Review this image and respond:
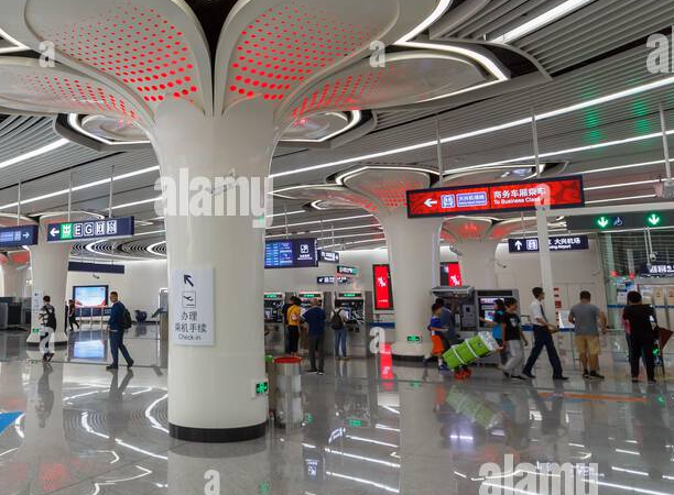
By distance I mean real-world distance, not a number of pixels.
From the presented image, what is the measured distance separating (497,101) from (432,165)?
13.2 ft

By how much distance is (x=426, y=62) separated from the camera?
23.7 feet

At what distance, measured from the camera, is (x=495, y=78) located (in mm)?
8207

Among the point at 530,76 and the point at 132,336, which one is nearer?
the point at 530,76

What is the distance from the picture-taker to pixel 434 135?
36.7 ft

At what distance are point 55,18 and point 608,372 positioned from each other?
1204cm

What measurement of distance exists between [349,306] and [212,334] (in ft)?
50.8

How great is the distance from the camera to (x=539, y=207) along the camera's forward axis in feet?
34.2

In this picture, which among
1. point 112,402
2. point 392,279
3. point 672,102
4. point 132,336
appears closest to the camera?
point 112,402

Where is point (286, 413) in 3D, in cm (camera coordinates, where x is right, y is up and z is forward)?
(-63, -190, 673)

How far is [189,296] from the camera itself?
6114mm

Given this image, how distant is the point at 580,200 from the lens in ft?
34.9

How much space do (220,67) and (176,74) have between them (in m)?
0.47

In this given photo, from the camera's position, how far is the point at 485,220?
19011mm

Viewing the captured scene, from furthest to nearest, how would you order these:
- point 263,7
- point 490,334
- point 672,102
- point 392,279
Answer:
point 392,279
point 490,334
point 672,102
point 263,7

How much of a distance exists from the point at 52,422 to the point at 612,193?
53.1 ft

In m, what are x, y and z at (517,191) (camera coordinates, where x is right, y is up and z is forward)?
(2.79, 0.91, 10.48)

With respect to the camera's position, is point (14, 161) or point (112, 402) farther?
point (14, 161)

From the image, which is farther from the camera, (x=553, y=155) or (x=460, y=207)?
(x=553, y=155)

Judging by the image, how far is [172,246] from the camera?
6274 mm

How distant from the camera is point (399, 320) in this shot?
15.3 metres

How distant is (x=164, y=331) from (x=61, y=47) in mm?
12023

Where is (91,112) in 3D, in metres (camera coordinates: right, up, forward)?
(-3.30, 1.82, 7.35)
